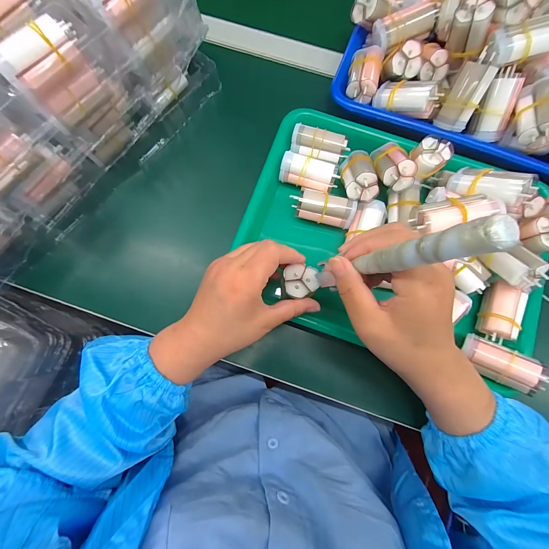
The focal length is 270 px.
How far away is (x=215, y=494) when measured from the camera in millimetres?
237

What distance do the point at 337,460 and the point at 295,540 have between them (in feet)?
0.313

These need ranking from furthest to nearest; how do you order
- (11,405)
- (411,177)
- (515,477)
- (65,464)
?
(11,405) → (411,177) → (65,464) → (515,477)

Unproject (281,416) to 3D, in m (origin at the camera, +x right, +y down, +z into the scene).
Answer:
(0.009, 0.181, 0.349)

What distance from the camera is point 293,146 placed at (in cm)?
33.1

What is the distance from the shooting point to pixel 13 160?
0.818 feet

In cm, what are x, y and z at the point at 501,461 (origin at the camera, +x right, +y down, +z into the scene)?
(17.2, 14.2, 20.6)

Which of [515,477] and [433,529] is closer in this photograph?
[515,477]

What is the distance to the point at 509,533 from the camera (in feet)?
0.715

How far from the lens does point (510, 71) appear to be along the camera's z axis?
29.2 centimetres

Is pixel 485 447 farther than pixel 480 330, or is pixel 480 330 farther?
pixel 480 330

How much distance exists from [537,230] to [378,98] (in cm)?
22.0

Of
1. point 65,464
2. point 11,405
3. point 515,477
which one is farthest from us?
point 11,405

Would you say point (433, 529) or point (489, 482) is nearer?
point (489, 482)

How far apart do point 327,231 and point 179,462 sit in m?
0.296

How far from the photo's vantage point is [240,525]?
8.12 inches

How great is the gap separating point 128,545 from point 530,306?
0.409m

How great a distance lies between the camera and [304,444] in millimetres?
314

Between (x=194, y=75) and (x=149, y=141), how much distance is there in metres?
0.106

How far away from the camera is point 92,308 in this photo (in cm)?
33.5

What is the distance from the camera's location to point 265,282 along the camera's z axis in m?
0.233

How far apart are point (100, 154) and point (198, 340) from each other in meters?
0.264

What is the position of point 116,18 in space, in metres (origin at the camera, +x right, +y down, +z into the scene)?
(-0.140, -0.226, 0.241)
